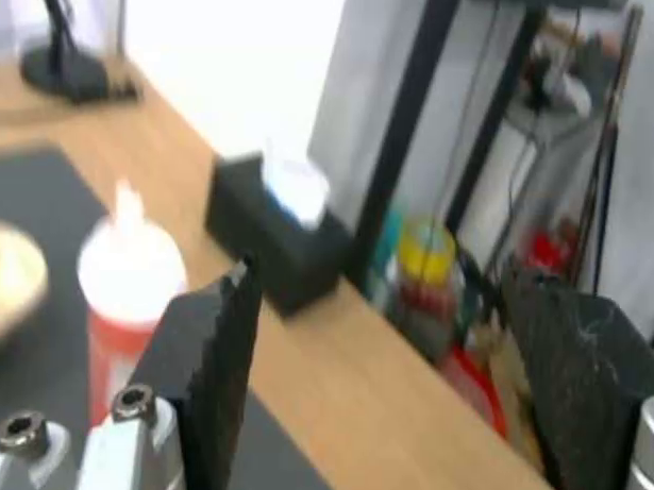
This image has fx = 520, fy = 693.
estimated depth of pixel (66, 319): 0.646 metres
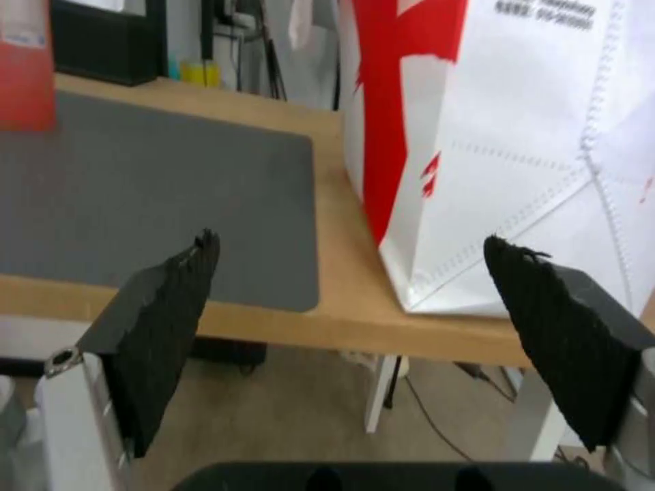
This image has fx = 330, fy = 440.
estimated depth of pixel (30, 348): 1.067 metres
